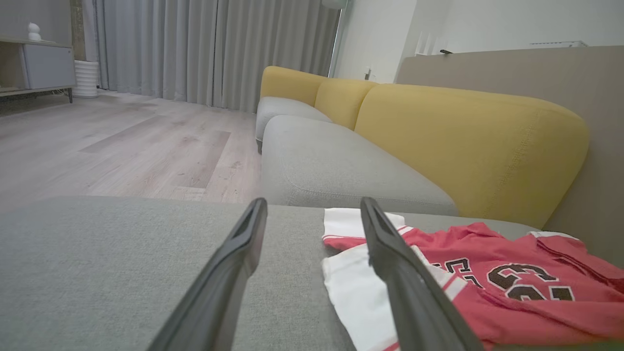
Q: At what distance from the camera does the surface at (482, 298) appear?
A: 23.5 cm.
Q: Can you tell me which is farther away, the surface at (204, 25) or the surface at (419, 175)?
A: The surface at (204, 25).
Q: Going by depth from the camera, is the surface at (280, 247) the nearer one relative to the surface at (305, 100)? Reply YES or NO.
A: YES.
